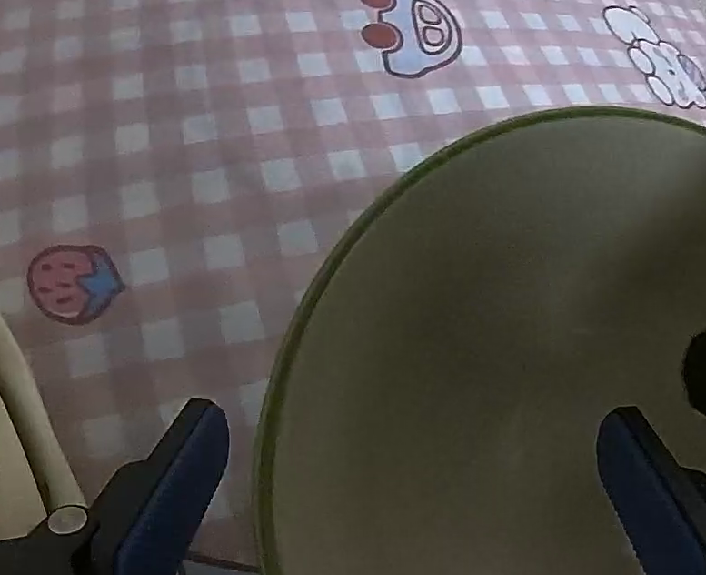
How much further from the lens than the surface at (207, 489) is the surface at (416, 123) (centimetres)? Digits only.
10.2
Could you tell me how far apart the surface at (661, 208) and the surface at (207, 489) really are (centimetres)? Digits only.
10.9
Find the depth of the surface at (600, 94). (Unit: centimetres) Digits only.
24.0
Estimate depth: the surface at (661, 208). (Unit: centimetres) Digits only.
10.3
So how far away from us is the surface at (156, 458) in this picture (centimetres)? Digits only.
9.4
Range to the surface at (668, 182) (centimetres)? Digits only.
9.9
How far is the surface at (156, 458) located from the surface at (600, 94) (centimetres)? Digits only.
24.6
